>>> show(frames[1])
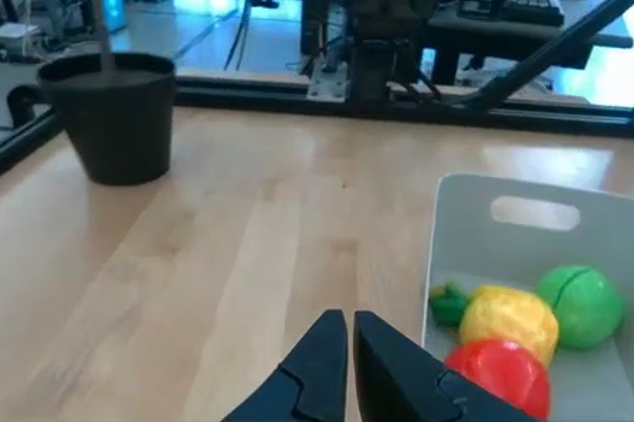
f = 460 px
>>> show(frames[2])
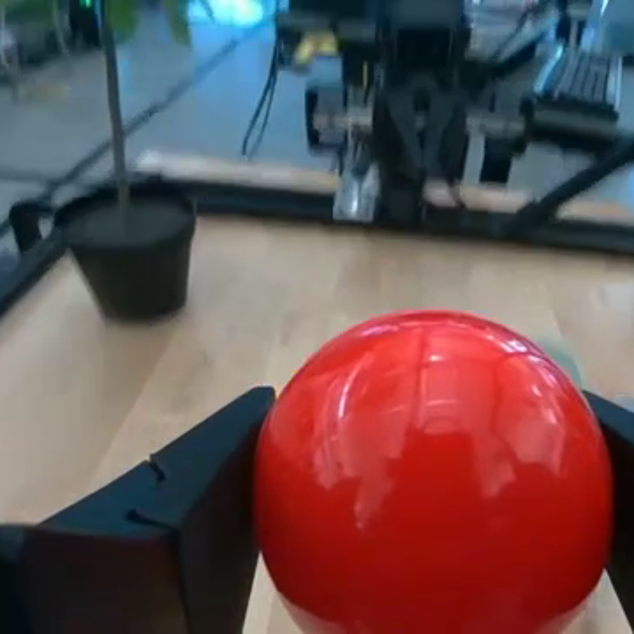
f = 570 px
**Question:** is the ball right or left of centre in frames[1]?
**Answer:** right

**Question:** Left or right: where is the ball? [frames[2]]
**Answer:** right

